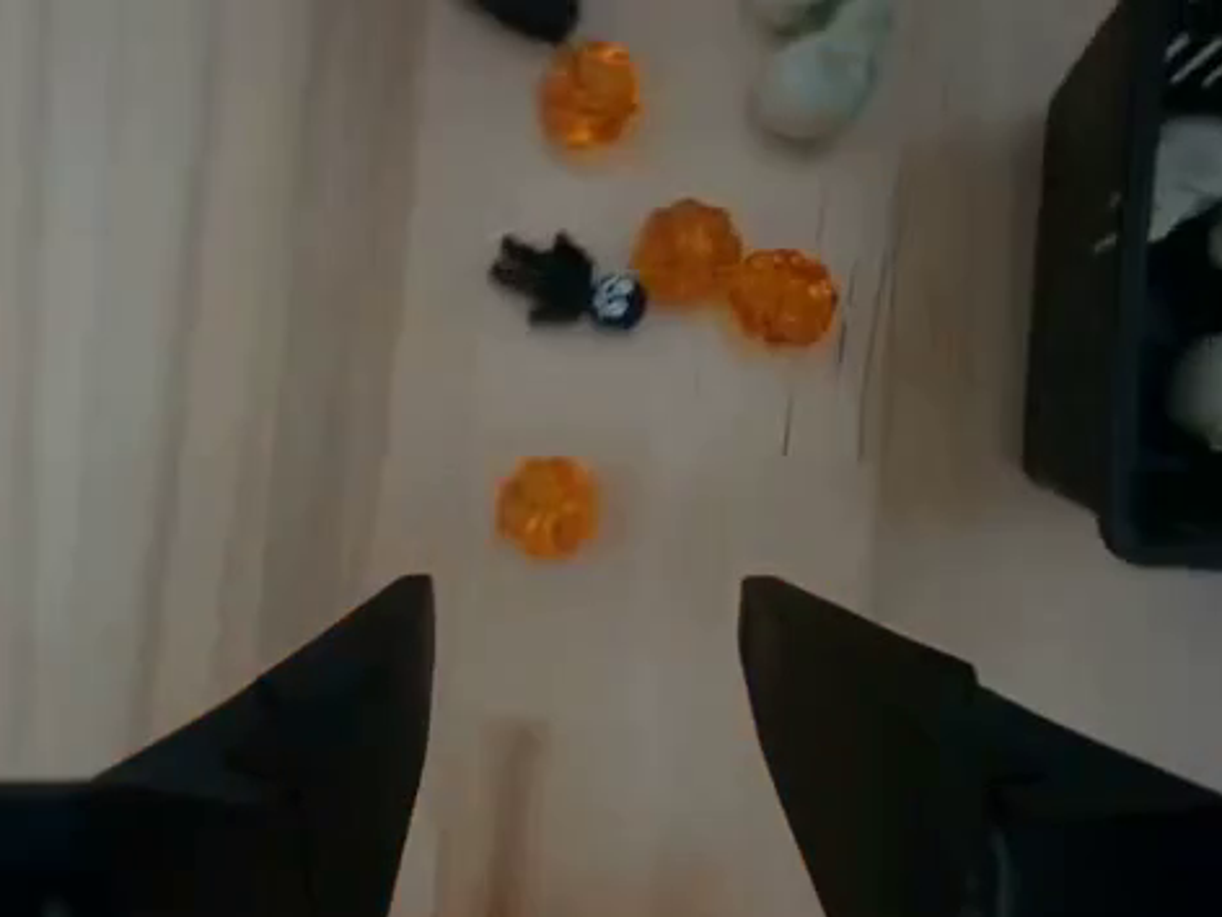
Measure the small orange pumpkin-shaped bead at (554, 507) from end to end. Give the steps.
Actual size ≈ 2.2 cm
Endpoints: (498, 507), (599, 507)
Size in pixels = 599 − 498 = 101 px
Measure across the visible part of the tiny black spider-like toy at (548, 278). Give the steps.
Actual size ≈ 3.2 cm
Endpoints: (493, 275), (640, 285)
Size in pixels = √((640 − 493)² + (285 − 275)²) = 147 px
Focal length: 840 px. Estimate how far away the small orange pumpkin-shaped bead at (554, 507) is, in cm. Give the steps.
Depth = focal length × actual size ÷ size in pixels = 840 × 2.2 ÷ 101 = 18.3 cm
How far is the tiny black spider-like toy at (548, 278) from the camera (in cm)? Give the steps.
Depth = focal length × actual size ÷ size in pixels = 840 × 3.2 ÷ 147 = 18.3 cm
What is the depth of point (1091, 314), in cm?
15.0
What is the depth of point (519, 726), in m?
0.193
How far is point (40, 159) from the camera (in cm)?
19.5
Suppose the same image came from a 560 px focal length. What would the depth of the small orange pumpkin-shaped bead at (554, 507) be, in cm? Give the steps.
Depth = focal length × actual size ÷ size in pixels = 560 × 2.2 ÷ 101 = 12.2 cm
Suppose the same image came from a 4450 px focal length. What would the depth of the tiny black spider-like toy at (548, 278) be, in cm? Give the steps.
Depth = focal length × actual size ÷ size in pixels = 4450 × 3.2 ÷ 147 = 96.9 cm
